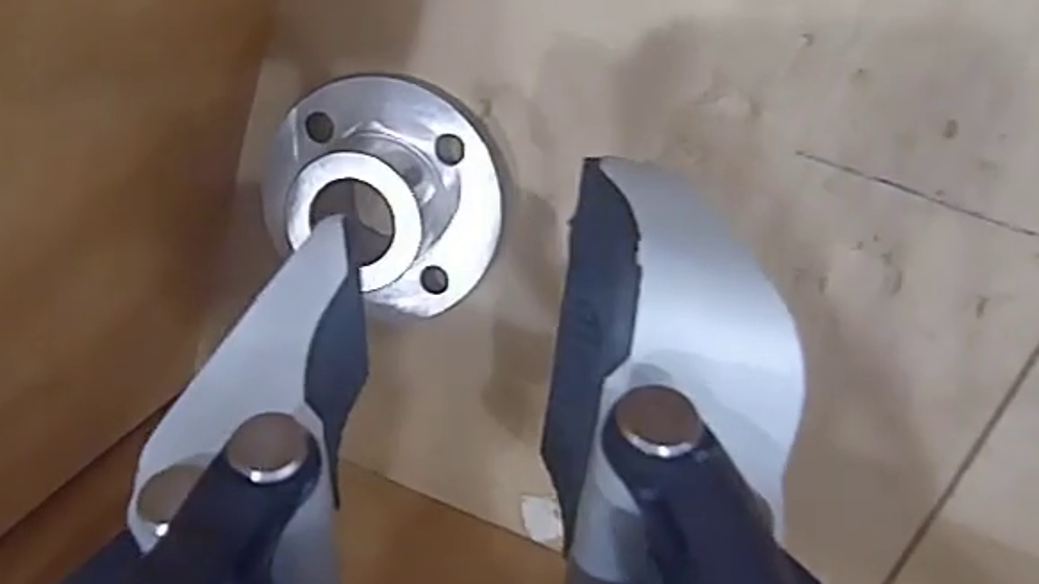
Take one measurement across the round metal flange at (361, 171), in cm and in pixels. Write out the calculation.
True span ≈ 5.6 cm
Edge pixels: (278, 126), (499, 247)
Span in the image = sqrt((499 - 278)^2 + (247 - 126)^2) = 252 px
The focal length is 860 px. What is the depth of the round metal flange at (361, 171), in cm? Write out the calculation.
Distance = focal length * true span / span in the image = 860 * 5.6 / 252 = 19.1 cm
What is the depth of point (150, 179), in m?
0.167
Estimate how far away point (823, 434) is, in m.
0.187
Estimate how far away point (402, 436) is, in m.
0.214
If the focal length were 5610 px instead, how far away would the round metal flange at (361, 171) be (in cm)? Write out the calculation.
Distance = focal length * true span / span in the image = 5610 * 5.6 / 252 = 124.7 cm
